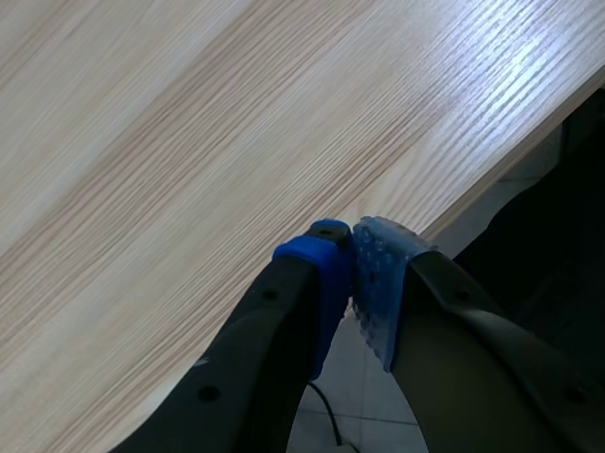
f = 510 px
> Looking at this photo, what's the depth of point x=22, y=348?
Approximately 33.4 cm.
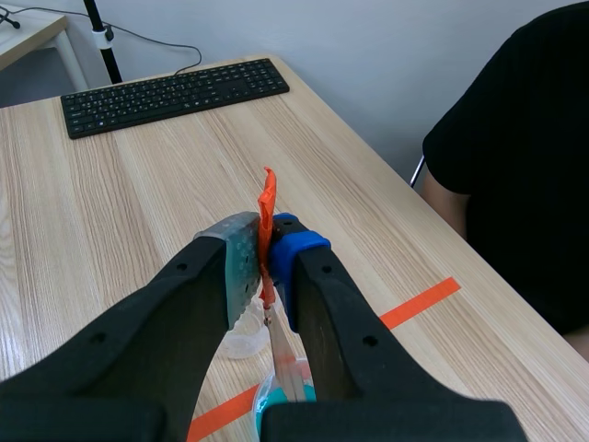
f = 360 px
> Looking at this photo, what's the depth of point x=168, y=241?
Approximately 50.6 cm.
